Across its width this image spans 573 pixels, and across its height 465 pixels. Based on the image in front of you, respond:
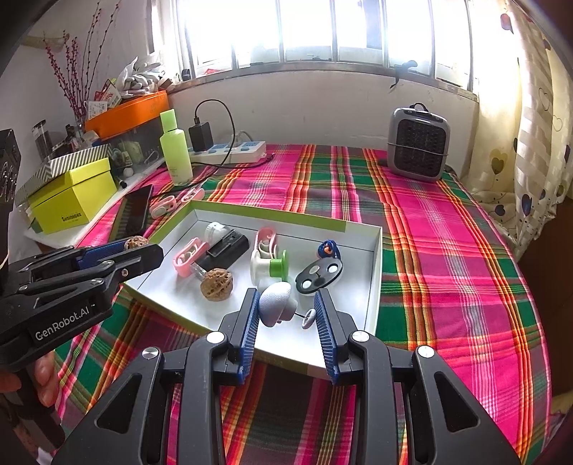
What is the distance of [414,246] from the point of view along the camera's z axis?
0.231 m

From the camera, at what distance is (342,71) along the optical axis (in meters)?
0.432

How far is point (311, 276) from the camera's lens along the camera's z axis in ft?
0.635

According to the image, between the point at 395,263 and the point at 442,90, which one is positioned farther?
the point at 442,90

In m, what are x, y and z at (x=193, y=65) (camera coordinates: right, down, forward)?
(-0.282, -0.538, 0.474)

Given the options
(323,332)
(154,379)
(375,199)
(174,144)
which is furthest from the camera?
(174,144)

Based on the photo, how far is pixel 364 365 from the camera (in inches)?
2.45

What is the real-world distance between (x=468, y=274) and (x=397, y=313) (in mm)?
119

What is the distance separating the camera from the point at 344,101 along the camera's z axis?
485 mm

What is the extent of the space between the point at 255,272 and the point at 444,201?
1.100 ft

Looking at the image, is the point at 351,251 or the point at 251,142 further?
the point at 251,142

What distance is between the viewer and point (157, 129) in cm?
53.1

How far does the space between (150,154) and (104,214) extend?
0.878 feet

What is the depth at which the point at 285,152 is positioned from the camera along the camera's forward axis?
477 mm

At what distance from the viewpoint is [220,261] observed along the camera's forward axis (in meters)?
0.212

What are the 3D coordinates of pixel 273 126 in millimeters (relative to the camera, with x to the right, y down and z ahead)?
(-32, -323, 567)

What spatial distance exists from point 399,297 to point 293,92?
0.554 metres
